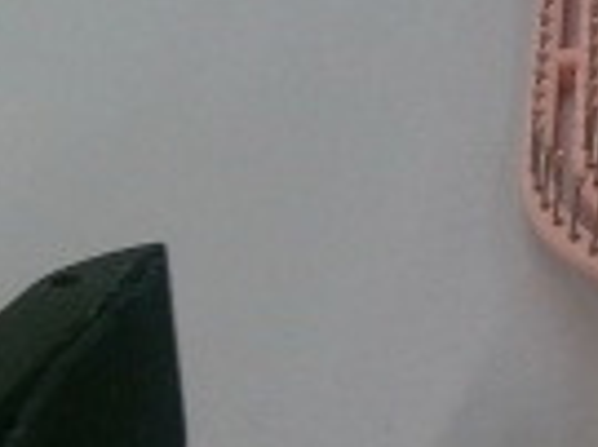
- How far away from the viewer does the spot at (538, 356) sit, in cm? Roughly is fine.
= 16
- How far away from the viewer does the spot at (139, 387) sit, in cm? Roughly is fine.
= 9
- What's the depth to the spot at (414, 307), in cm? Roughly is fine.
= 17
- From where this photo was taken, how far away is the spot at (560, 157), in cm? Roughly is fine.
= 17
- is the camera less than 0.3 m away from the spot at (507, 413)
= yes
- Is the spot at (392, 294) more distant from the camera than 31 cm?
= no
